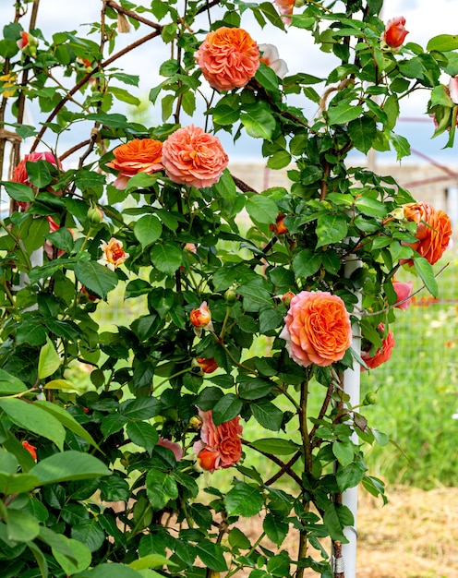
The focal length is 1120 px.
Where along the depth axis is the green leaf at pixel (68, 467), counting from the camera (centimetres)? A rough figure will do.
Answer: Around 106 cm.
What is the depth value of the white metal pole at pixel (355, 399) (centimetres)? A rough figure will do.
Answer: I'd estimate 177 cm.
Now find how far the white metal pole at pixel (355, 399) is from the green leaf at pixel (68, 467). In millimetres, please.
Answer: That's roughly 792 mm.
